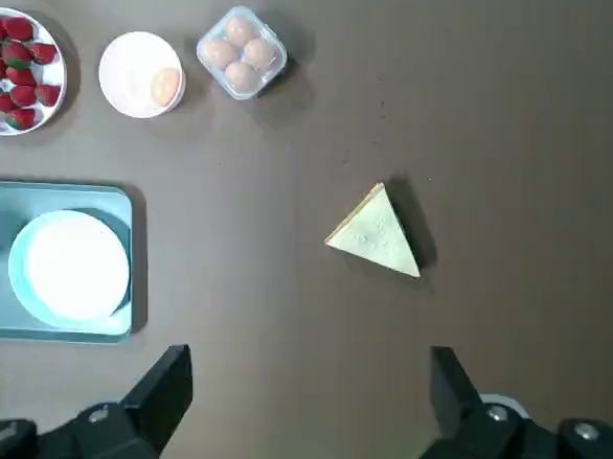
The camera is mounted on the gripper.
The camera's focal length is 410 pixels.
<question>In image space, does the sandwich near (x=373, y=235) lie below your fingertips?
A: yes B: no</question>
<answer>B</answer>
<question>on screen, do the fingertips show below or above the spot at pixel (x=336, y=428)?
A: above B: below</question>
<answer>A</answer>
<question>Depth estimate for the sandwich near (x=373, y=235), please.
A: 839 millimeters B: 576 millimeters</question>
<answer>B</answer>
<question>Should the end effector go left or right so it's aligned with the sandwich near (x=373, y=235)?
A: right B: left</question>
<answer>A</answer>
